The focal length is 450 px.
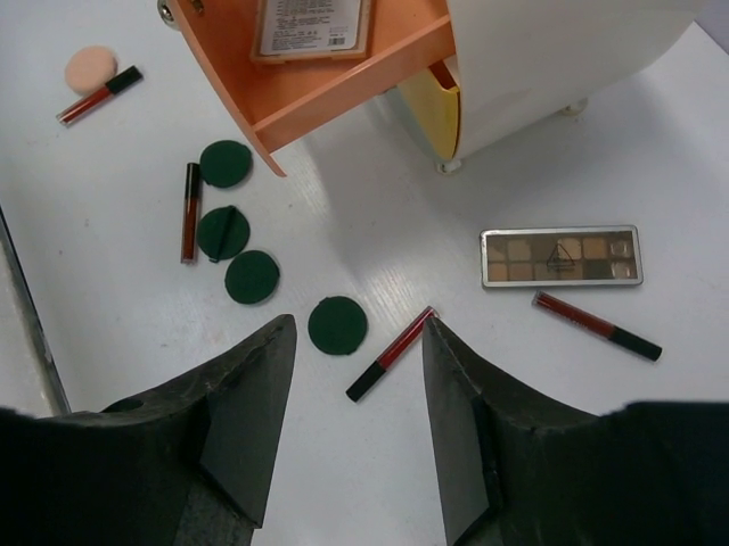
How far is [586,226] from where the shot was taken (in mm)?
385

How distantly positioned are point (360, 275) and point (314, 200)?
88mm

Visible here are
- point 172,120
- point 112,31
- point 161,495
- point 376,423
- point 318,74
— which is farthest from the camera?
point 112,31

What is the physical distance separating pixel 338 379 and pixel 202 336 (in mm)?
138

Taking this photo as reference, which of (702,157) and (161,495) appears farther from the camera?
(702,157)

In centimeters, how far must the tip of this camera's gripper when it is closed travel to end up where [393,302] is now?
25.1

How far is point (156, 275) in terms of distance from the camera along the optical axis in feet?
1.44

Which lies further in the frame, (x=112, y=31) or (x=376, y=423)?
(x=112, y=31)

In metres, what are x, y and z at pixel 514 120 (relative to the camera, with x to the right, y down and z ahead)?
(0.095, -0.103, 0.304)

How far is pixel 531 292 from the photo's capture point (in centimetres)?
38.3

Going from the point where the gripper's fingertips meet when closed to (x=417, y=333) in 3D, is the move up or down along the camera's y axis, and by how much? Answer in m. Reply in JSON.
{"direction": "down", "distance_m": 0.036}

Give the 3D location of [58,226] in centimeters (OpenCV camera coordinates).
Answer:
(-33.6, -4.6, 47.0)

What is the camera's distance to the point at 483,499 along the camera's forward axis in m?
0.07

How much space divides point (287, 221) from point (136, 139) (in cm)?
20.3

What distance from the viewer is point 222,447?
0.08m

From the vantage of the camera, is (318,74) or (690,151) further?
(690,151)

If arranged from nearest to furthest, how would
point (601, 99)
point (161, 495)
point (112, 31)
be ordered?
point (161, 495) → point (601, 99) → point (112, 31)

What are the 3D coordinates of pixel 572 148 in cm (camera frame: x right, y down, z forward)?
(18.1, -11.1, 40.6)

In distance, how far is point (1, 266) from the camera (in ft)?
1.52

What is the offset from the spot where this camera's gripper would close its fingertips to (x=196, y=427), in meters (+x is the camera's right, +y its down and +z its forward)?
(-0.023, 0.006, -0.078)

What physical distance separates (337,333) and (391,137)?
0.20m

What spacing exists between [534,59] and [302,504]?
37.0 cm

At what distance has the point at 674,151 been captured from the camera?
392 millimetres

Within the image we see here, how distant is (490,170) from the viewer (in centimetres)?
41.3

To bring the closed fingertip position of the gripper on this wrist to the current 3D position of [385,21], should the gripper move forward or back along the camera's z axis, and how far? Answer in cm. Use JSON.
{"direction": "forward", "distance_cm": 10.5}

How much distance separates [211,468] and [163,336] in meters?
0.39

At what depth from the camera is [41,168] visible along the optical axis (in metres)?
0.49
